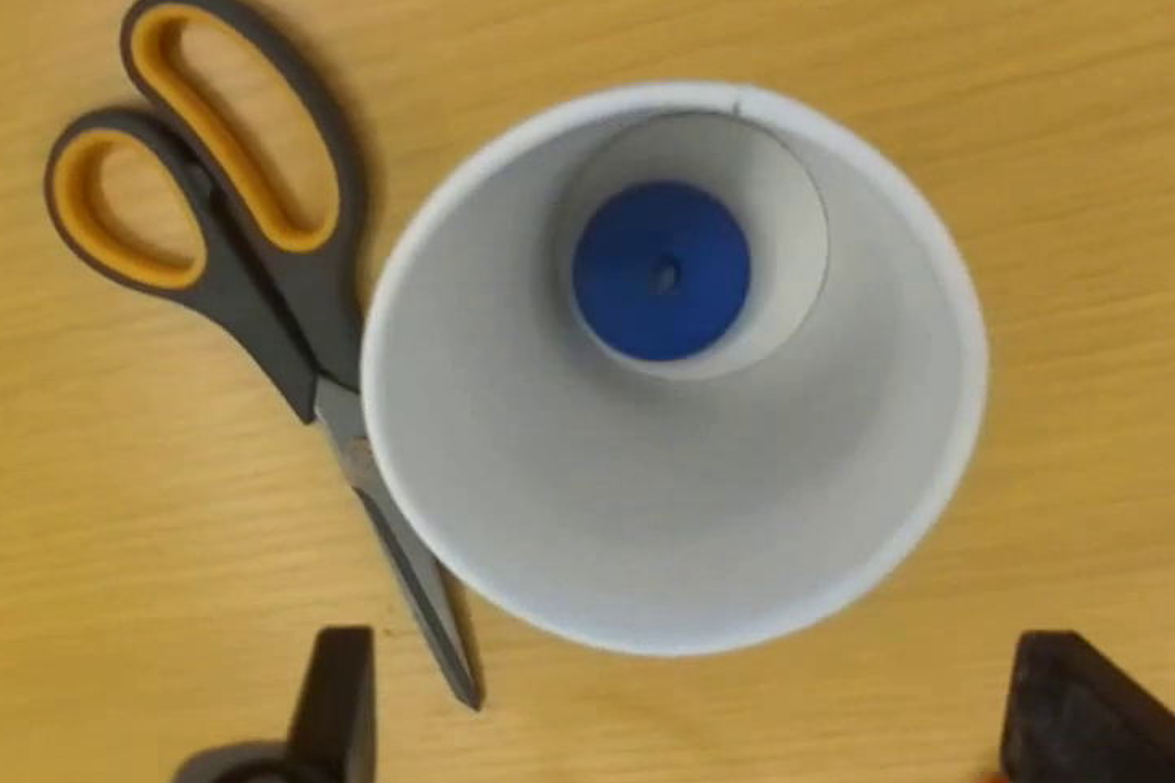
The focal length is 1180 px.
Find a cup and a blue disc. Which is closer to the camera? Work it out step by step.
Cup: at (669, 487), depth ≈ 22.4 cm
Blue disc: at (634, 279), depth ≈ 26.8 cm
Compare the depths: 22.4 < 26.8
Closer to the camera: cup
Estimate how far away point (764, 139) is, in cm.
25.2
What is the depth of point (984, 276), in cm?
26.0
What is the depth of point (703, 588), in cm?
18.6
